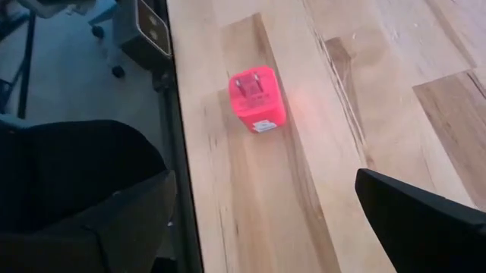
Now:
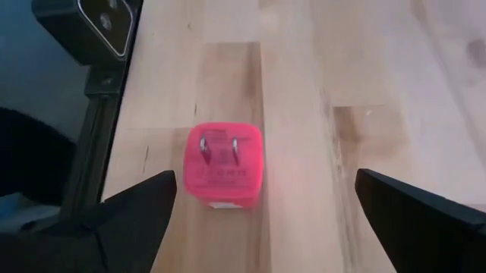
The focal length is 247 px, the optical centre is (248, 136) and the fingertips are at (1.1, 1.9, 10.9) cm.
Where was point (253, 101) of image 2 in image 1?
[265, 54]
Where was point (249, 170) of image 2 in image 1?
[270, 92]
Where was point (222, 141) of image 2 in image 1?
[249, 81]
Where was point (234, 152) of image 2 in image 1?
[258, 84]
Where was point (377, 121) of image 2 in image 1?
[361, 40]
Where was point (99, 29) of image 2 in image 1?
[152, 41]
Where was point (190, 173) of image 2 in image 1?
[235, 105]
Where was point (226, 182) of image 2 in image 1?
[258, 103]
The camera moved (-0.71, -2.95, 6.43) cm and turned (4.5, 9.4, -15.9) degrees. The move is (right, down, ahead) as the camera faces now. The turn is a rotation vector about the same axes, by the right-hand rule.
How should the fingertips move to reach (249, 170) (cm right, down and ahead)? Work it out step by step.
Same point in image 1: (270, 92)
Lens distortion: small
With the camera's turn undone = (270, 92) rotated by (-4.5, -9.4, 15.9) degrees = (238, 114)
Disparity in y = 114 - 170 = -56 px
Pixels from centre = 114 - 136 = -22 px
Depth = (focal length · move down - pixels from centre · move ahead) / disparity = (247 · (-2.95) - (-22) · 6.43) / (-56) = (-728.65 - (-141.46)) / (-56) = -587.19 / (-56) = 10.5 cm
Right of the camera = (x - centre x) · depth / focal length = (249 - 248) · 10.5 / 247 = 0.0 cm
Down from the camera = (y - centre y) · depth / focal length = (170 - 136) · 10.5 / 247 = 1.4 cm
From the fingertips = (right, down, depth) - fingertips = (0.0, 1.4, 10.5) - (1.1, 1.9, 10.9) = (-1.1, -0.5, -0.4) cm
Between the fingers? yes
